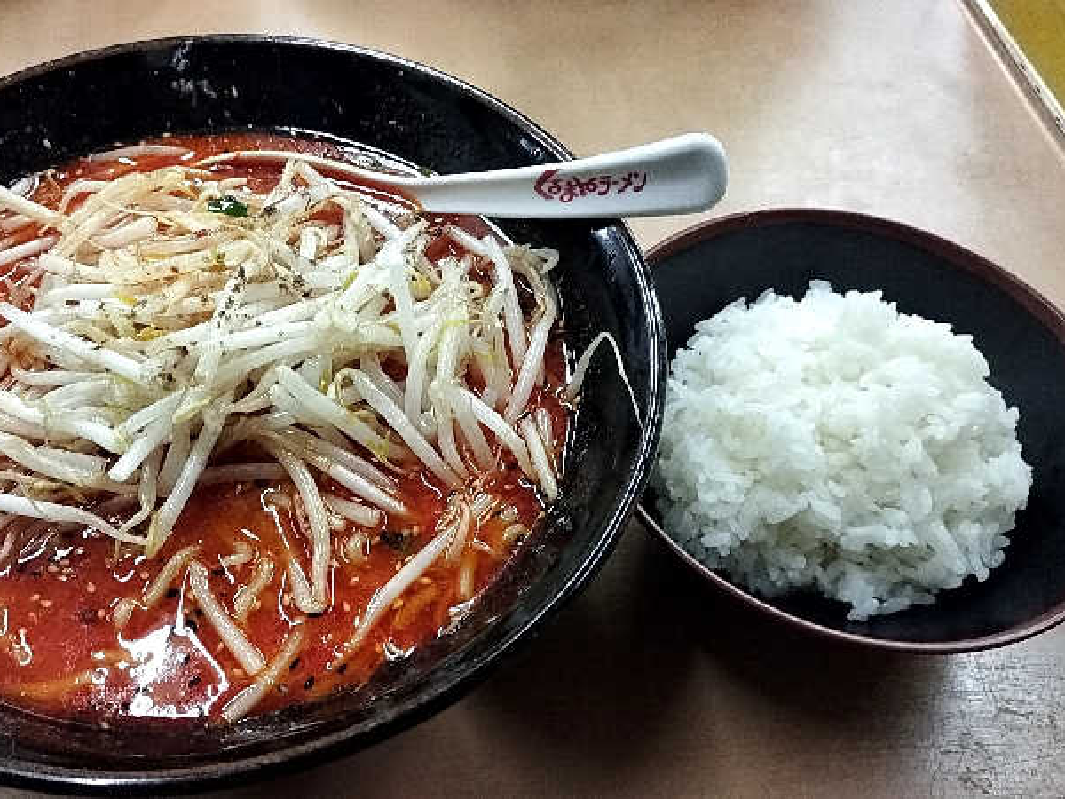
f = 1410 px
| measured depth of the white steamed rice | 13.9 in |
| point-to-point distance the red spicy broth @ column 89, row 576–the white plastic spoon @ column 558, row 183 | 5.9 in |
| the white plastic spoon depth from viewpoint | 14.0 in |
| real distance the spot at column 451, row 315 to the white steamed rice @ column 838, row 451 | 4.1 in |
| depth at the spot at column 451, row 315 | 13.5 in |
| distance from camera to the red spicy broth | 12.9 in |
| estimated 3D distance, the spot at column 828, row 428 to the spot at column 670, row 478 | 1.6 in |
